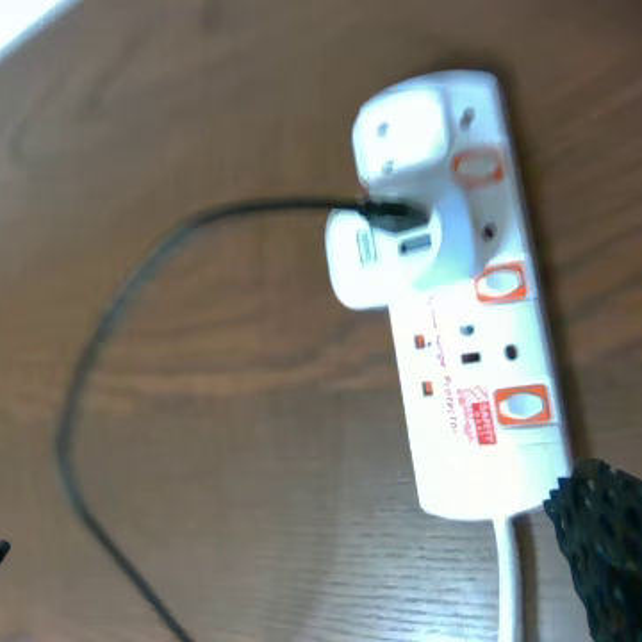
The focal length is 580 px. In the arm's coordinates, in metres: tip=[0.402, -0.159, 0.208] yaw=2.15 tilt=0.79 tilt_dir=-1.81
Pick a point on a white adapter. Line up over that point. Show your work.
White adapter: pixel (446, 273)
Where the gripper would land: (505, 441)
Gap right in the picture ≈ -0.013 m
Gap up in the picture ≈ 0.071 m
Picture right, in the arm's axes = (cos(yaw), sin(yaw)) = (cos(2.15), sin(2.15)) = (-0.547, 0.837)
Picture up, in the arm's axes = (-sin(yaw), cos(yaw)) = (-0.837, -0.547)
Move = gap right × picture right + gap up × picture up = -0.013 × (-0.547, 0.837) + 0.071 × (-0.837, -0.547) = (-0.052, -0.050) m
New position = tip + move = (0.402, -0.159) + (-0.052, -0.050) = (0.350, -0.209) m
Distance to move = √((-0.052)² + (-0.050)²) = 0.072 m
Lined up before the move (within 0.02 m)? 0.072 ≥ 0.02, so no
